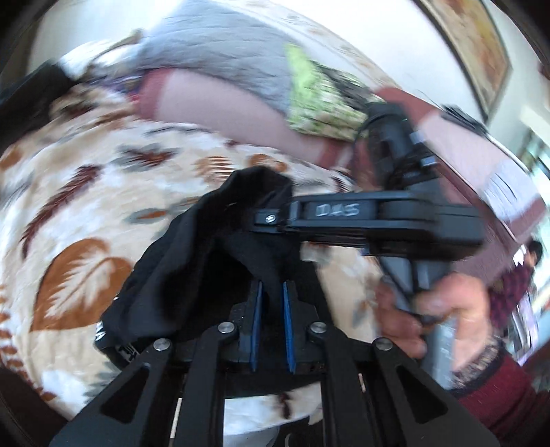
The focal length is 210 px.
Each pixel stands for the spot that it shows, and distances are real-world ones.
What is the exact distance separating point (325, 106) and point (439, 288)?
0.629m

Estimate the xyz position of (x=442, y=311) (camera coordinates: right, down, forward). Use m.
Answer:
(0.103, 0.050, 0.092)

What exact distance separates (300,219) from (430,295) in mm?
94

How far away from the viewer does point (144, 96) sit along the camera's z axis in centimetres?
47.7

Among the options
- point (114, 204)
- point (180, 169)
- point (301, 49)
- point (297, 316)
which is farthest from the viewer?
point (301, 49)

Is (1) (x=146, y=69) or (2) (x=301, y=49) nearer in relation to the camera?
(1) (x=146, y=69)

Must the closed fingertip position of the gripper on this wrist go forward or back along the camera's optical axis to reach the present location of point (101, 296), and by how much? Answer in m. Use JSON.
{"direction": "forward", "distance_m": 0.034}

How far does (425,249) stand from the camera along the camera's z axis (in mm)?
80

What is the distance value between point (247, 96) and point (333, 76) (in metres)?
0.359

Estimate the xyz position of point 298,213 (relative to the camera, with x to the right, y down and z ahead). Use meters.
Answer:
(0.012, -0.008, 0.100)

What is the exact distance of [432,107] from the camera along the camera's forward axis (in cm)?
58.6

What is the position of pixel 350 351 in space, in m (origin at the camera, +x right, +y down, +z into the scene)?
(0.026, 0.041, 0.060)

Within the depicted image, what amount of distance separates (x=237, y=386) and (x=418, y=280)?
178 mm

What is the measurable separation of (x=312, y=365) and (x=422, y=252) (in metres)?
0.070

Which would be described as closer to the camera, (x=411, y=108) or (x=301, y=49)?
(x=301, y=49)

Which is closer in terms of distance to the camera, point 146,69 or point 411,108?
point 146,69

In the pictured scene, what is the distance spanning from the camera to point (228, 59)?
475mm

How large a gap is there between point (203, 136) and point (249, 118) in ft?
0.596

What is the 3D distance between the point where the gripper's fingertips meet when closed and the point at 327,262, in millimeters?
283

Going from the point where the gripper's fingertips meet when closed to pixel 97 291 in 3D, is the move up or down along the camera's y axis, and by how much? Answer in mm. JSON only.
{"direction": "down", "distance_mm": 31}

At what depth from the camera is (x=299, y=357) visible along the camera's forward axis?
0.062m

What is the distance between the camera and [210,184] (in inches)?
15.77

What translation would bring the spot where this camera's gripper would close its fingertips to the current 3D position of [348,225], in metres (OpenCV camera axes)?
(0.031, -0.037, -0.047)

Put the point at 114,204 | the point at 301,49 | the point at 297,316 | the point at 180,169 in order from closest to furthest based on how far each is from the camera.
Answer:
the point at 297,316, the point at 114,204, the point at 180,169, the point at 301,49

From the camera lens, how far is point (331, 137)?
70.0 cm

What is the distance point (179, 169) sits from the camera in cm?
38.6

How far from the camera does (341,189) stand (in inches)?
28.18
